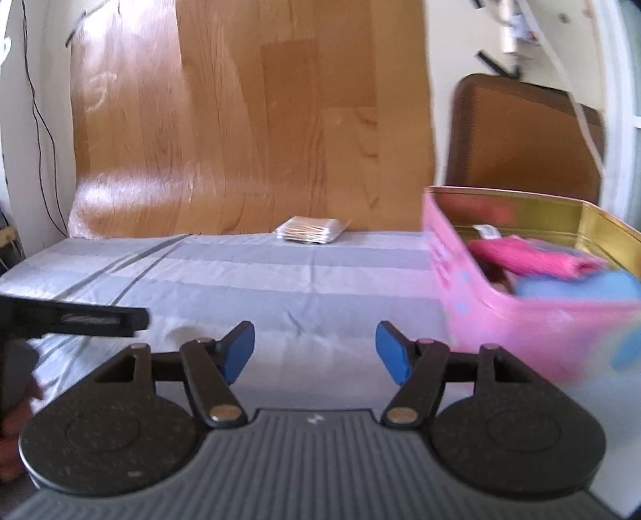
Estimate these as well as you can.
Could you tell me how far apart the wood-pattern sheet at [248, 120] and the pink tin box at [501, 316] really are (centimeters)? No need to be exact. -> Just about 46 cm.
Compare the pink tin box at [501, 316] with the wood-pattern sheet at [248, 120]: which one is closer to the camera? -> The pink tin box is nearer the lens.
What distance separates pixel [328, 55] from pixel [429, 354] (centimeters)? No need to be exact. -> roughly 46 cm
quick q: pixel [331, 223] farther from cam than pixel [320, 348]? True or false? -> true
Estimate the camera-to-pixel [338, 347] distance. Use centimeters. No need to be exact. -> Around 21 cm.
